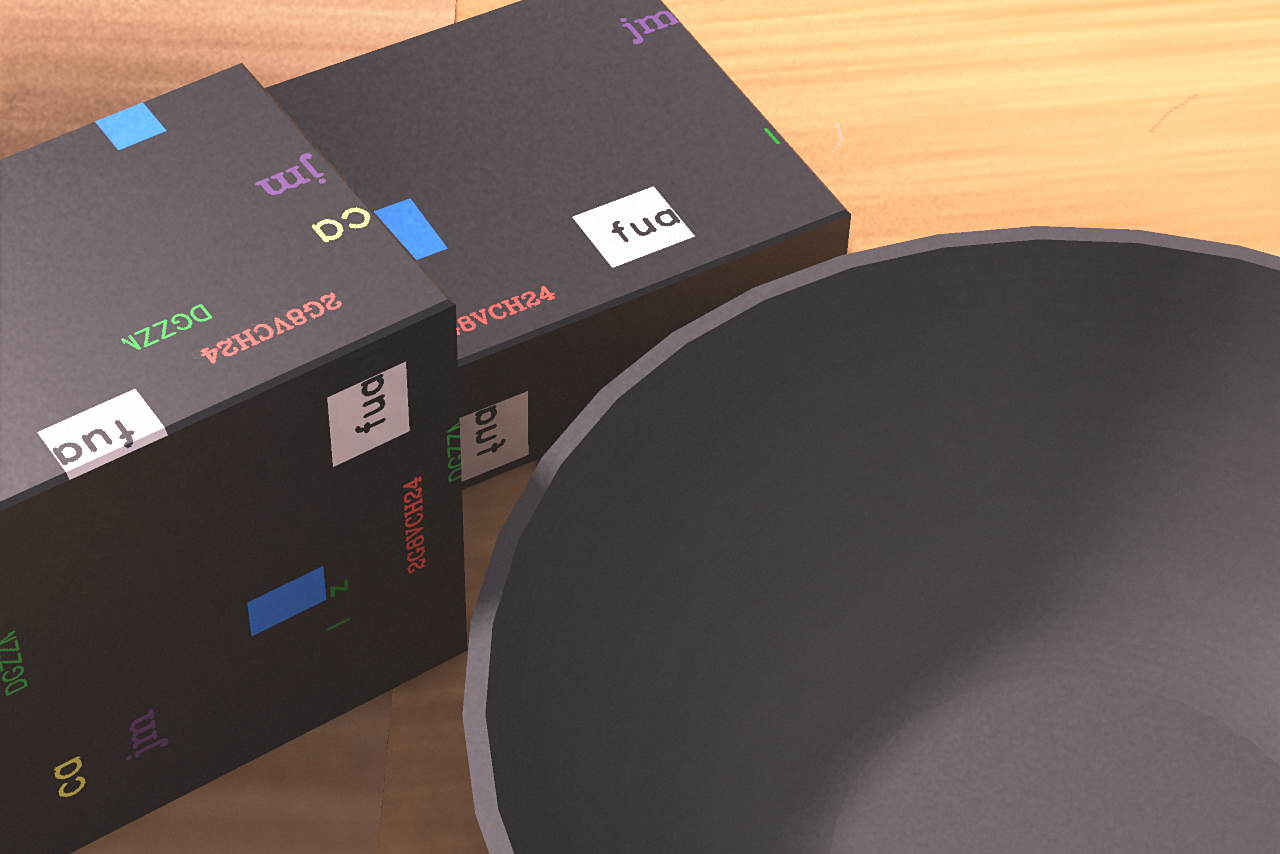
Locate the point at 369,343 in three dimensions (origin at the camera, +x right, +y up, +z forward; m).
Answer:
(-0.036, 0.011, 0.385)

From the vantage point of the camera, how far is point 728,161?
1.575ft

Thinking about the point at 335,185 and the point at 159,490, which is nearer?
the point at 159,490

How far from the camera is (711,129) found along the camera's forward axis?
1.592ft

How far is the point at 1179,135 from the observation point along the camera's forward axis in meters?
0.53

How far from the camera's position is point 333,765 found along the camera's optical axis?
0.43 meters

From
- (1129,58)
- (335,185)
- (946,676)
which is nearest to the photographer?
(335,185)

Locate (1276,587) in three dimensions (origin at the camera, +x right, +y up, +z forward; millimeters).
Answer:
(99, -25, 445)

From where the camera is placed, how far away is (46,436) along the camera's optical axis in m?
0.37

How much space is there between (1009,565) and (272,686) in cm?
11.6

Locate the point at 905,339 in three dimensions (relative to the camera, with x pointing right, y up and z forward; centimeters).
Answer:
(4.1, 1.4, 44.4)

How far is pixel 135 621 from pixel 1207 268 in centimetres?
17.1

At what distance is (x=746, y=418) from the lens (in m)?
0.43

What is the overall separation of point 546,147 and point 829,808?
0.12 m

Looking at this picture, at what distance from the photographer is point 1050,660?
1.458ft

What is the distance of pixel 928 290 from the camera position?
1.449 ft

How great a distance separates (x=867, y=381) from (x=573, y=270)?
5.3cm

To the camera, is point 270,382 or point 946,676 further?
point 946,676

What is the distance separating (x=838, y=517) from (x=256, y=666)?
0.09 metres

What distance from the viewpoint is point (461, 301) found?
0.46 m

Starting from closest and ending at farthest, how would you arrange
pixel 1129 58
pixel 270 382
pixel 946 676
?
pixel 270 382 → pixel 946 676 → pixel 1129 58

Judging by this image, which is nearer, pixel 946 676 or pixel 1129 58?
pixel 946 676

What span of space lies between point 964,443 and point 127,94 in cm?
18.1
